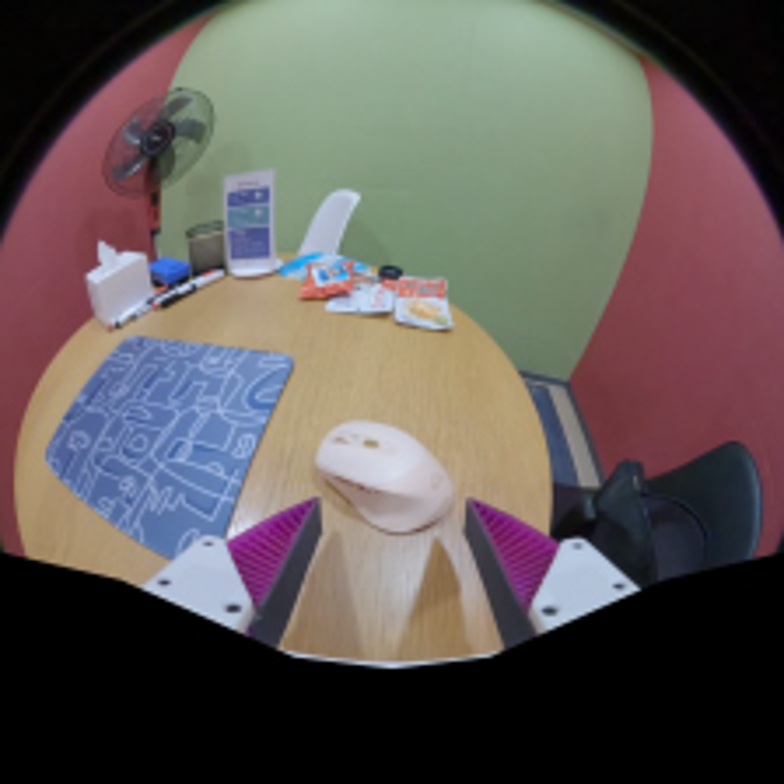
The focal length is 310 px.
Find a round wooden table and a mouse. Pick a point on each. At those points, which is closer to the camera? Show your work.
Round wooden table: pixel (246, 299), depth ≈ 43.4 cm
Mouse: pixel (386, 477), depth ≈ 20.3 cm
Comparison: 20.3 < 43.4
Closer to the camera: mouse
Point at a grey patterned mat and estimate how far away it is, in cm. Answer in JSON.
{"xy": [176, 428], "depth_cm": 23.9}
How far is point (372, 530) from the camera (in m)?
0.21
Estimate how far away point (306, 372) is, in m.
0.33
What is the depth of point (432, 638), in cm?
15.2
